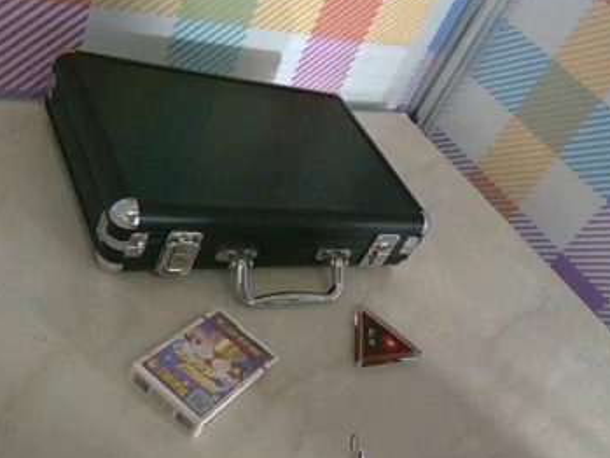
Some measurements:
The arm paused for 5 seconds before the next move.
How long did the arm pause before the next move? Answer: It paused for 5 seconds.
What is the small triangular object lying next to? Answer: the small rectangular pack
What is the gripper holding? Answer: nothing that can be seen
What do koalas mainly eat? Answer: Koalas mainly eat eucalyptus leaves.
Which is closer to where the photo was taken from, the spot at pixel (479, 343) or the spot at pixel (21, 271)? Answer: the spot at pixel (21, 271)
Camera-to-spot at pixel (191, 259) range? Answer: 20.5 inches
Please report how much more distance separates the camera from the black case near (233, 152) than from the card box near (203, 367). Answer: 4.7 inches
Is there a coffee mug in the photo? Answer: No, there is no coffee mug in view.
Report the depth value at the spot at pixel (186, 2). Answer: 27.2 inches
